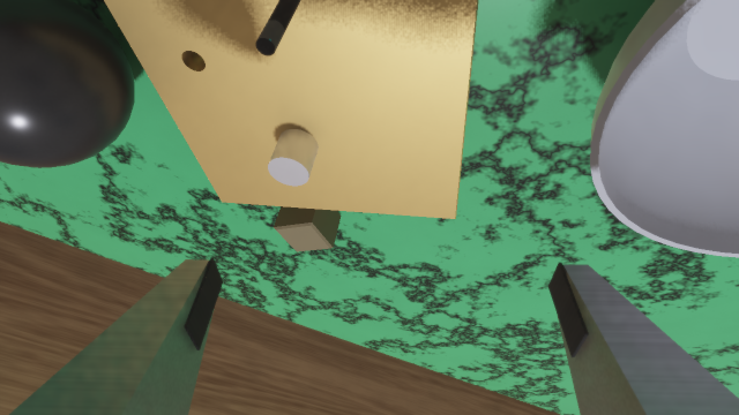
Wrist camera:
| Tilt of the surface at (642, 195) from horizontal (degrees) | 70 degrees |
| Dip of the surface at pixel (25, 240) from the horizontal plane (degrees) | 90 degrees |
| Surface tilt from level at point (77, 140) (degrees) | 50 degrees |
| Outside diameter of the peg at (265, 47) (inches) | 0.2 inches |
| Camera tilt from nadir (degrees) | 54 degrees |
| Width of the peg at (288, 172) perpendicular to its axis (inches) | 0.7 inches |
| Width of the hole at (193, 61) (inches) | 0.3 inches |
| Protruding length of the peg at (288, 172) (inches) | 0.7 inches |
